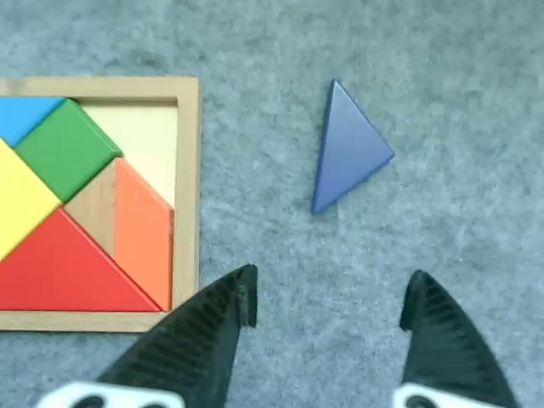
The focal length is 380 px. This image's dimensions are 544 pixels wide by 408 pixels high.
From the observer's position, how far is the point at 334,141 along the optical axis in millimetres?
178

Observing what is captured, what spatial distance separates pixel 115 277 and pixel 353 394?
0.125 m

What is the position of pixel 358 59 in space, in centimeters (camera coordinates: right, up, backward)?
(3.8, 7.1, -18.9)

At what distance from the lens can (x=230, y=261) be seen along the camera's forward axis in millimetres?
187

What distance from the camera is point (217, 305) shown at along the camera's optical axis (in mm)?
103

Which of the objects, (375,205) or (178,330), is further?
(375,205)

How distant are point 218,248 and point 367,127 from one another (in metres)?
0.091

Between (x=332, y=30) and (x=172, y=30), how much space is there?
79 mm

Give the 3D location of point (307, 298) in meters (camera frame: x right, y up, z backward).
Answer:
(0.012, -0.045, -0.185)

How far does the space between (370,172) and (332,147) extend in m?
0.021

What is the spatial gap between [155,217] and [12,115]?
0.083m

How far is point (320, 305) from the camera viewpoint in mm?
184

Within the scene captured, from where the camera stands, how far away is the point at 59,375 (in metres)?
0.186

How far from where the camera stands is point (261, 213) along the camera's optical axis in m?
0.187

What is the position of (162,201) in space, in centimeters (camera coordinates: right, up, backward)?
(-5.6, 0.2, -18.0)

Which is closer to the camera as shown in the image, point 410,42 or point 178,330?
point 178,330

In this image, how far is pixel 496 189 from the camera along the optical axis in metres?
0.185

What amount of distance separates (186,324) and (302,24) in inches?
6.12

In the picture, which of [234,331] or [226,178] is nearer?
[234,331]

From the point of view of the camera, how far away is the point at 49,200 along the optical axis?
6.99 inches

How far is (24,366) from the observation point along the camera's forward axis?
186mm
